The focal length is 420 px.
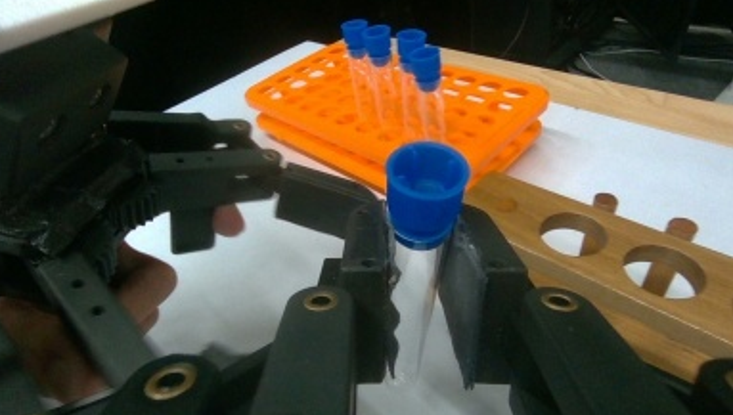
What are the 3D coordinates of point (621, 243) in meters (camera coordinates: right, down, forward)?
(0.088, 0.013, 0.141)

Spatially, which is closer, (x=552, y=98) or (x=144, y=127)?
(x=144, y=127)

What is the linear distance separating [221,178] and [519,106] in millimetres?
217

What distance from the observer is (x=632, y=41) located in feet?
5.814

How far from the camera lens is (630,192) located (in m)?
0.275

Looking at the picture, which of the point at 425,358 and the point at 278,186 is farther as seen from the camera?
the point at 425,358

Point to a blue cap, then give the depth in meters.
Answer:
(425, 196), 0.069 meters

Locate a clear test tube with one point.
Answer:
(414, 303)

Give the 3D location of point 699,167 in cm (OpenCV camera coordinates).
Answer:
(23.0, -2.8, 28.1)

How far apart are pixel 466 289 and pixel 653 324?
0.085m

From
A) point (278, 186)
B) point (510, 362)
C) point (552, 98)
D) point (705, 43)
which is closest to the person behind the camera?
point (510, 362)

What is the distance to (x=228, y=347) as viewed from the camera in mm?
241

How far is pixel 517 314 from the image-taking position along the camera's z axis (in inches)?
2.87

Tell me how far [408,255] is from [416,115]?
0.189m

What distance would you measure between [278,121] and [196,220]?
22.7 centimetres

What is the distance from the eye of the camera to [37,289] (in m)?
0.116

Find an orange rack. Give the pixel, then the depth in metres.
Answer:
(467, 106), 0.303 metres

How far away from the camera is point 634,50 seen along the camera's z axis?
1717 millimetres

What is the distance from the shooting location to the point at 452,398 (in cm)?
19.6

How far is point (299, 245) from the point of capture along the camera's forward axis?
294 millimetres
